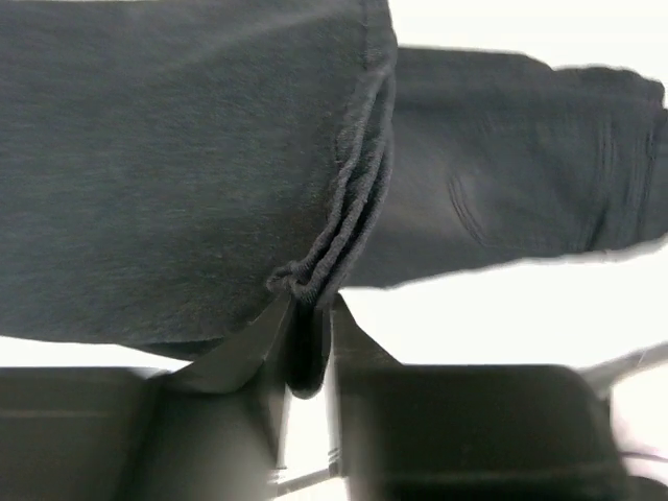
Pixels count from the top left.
The arm's lateral step to align the jaws with the pocket is 17 cm right.
From the fingertips, the distance to the dark fabric at x=195, y=150 comes to 17 cm.
The pocket has a depth from the camera of 34 cm.
